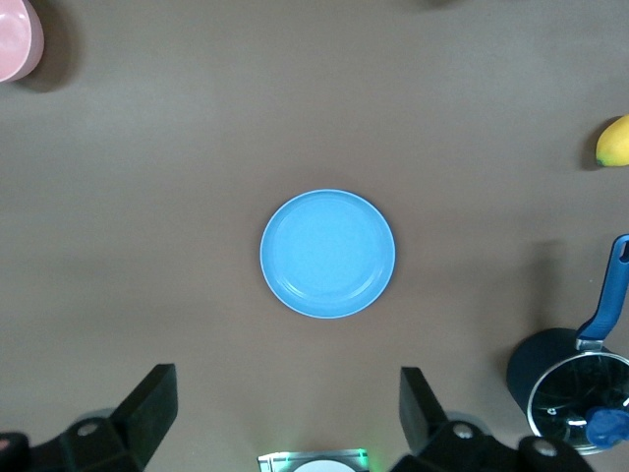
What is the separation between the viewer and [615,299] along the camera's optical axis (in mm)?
487

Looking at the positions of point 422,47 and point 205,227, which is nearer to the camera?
point 422,47

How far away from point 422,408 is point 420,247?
18.66 inches

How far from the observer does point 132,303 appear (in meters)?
0.607

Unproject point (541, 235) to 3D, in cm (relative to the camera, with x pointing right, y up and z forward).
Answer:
(33.5, 0.3, 56.5)

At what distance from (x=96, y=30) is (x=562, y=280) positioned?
765 mm

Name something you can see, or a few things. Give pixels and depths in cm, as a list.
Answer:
- blue plate (326, 252): 57.1 cm

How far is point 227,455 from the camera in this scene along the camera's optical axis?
0.674 meters

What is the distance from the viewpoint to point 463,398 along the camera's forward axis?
25.01 inches

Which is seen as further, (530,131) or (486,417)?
(486,417)

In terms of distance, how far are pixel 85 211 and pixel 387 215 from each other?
457 millimetres

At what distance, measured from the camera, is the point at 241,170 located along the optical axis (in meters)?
0.553

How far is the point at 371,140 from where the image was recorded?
53.8 centimetres

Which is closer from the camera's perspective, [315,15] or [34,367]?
[315,15]

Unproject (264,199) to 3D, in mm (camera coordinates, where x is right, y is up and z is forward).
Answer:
(-77, 57, 562)

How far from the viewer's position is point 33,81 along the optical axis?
52.9cm

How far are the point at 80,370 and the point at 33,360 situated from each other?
78mm

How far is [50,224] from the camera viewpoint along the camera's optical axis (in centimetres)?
57.8
